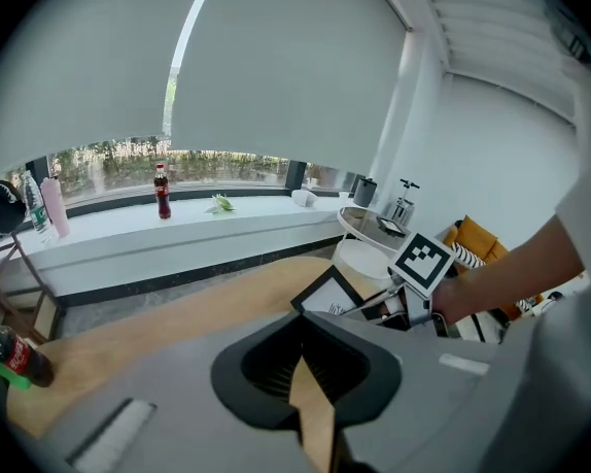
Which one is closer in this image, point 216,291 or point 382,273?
point 216,291

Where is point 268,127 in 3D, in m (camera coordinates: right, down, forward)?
(-0.162, -0.624, 0.780)

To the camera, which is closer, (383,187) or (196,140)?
(196,140)

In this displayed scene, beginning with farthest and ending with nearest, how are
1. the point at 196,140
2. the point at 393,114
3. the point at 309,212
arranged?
the point at 393,114 → the point at 309,212 → the point at 196,140

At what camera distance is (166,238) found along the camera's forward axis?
59.8 cm

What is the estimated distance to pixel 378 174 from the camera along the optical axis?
1489mm

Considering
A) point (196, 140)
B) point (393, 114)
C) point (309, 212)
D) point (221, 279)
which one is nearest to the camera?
point (196, 140)

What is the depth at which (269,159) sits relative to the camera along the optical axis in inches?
42.41

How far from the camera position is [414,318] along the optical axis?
143 mm

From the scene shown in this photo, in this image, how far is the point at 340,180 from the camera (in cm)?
160.3

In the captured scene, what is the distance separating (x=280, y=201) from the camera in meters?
1.087

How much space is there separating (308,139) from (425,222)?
2237mm

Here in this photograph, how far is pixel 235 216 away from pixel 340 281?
67.4cm

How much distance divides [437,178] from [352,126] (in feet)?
5.661

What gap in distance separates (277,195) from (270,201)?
0.492ft

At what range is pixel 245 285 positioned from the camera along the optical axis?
345 mm

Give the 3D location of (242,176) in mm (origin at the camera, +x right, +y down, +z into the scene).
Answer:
(-379, -425, 1043)

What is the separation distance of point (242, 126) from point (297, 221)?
64.9 centimetres

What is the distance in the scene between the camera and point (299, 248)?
1.223m

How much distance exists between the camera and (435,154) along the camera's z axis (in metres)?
1.620

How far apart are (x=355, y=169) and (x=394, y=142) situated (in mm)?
530

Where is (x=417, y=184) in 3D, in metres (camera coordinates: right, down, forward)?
(1.878, -0.812, 1.941)

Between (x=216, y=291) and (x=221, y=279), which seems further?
(x=221, y=279)
